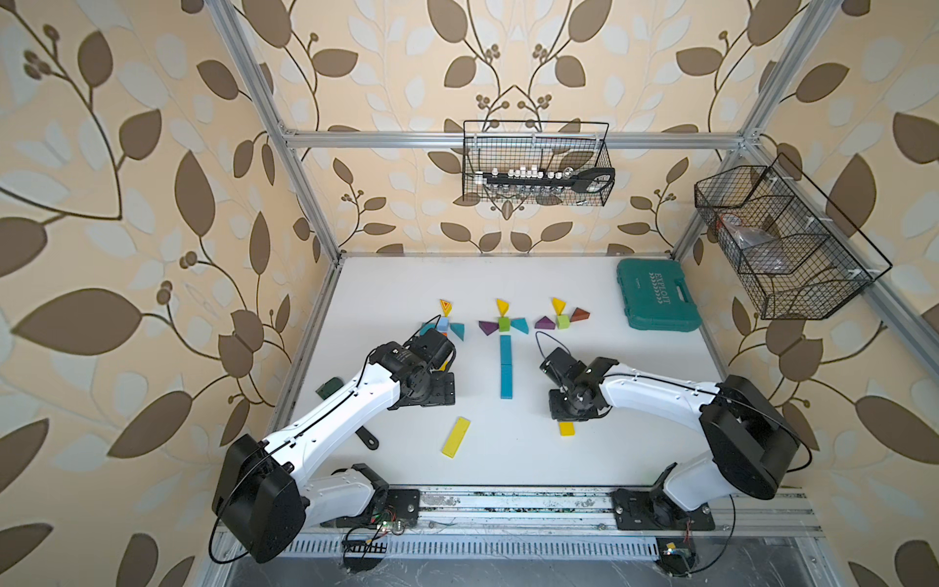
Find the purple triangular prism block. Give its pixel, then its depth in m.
(488, 327), 1.034 m
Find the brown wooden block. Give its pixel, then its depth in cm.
(579, 314), 104.4 cm
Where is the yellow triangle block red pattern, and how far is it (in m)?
(446, 306), 1.064 m
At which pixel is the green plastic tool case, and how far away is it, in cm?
(656, 295), 105.7 cm
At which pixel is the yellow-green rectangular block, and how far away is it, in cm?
(458, 434), 85.8 cm
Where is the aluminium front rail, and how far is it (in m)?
(592, 509), 0.762 m
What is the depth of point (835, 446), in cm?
71.0
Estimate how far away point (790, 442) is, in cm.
45.9
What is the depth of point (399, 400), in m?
0.555
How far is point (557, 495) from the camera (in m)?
0.783
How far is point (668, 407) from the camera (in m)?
0.520
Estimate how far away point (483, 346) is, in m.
1.029
